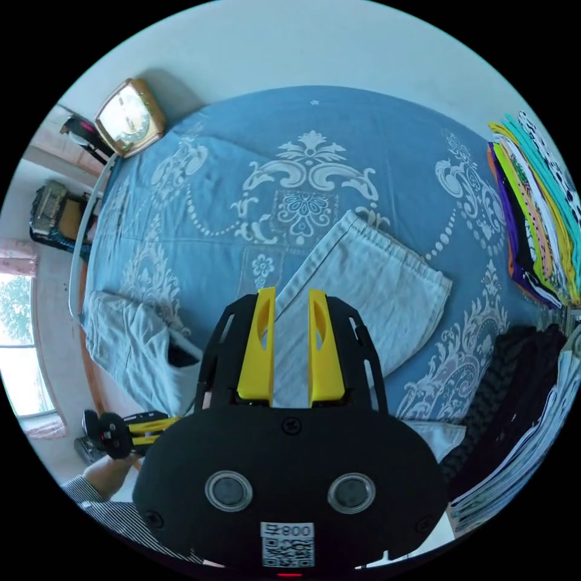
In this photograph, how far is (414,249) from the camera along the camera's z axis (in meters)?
0.265

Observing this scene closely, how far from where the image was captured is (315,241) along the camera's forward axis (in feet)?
0.977

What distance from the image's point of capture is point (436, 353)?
248 mm

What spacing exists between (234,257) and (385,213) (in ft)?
1.022

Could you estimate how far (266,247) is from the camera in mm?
314

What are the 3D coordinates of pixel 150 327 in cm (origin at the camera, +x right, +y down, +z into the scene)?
(-32.6, 7.3, 30.2)

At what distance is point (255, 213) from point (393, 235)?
27.5 cm

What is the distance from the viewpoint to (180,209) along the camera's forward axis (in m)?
0.363

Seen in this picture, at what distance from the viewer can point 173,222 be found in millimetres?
366

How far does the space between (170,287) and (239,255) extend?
0.689 ft

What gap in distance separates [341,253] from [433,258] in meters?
0.188

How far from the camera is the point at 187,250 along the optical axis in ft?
1.154

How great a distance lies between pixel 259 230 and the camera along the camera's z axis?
0.317 metres

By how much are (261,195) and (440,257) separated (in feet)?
1.273

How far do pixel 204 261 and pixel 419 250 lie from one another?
44.1cm

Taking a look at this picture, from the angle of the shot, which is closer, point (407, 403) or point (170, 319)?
point (407, 403)

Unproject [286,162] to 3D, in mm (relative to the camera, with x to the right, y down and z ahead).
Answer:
(-16, -294, 311)

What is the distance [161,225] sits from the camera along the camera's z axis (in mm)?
376

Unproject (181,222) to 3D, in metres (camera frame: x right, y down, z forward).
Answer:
(-0.288, -0.187, 0.360)
